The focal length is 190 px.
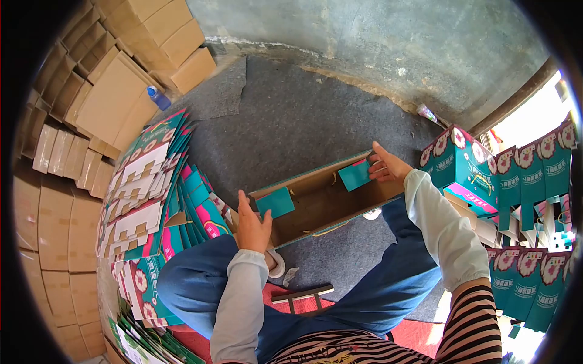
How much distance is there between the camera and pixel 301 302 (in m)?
0.641

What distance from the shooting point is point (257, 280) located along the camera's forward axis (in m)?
0.334

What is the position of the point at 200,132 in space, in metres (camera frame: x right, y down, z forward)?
(-0.484, -0.283, 0.797)

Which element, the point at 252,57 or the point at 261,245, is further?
the point at 252,57

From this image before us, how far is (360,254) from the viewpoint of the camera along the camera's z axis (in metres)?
0.682

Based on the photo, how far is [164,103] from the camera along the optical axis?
0.788 meters

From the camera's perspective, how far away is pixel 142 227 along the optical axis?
16.98 inches

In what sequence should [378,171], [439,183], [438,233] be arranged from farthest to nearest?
[439,183] → [378,171] → [438,233]

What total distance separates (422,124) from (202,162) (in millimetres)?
1101

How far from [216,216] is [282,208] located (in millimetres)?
329

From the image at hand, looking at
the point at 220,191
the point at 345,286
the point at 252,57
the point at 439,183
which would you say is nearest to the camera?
the point at 439,183

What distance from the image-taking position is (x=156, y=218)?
439 mm

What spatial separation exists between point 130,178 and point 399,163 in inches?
36.42

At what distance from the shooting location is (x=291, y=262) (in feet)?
2.240

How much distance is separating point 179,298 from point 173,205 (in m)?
0.342

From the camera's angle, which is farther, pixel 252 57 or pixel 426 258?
pixel 252 57

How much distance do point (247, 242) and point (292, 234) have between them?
0.345 metres

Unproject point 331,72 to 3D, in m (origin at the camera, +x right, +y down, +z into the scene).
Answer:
(0.176, -0.630, 0.844)

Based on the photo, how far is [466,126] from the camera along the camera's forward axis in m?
0.637

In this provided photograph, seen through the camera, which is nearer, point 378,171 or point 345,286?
point 378,171

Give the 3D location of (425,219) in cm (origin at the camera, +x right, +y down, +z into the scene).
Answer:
(24.6, 5.7, 30.1)

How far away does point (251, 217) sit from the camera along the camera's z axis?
0.376m

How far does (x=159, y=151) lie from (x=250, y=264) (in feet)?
1.876
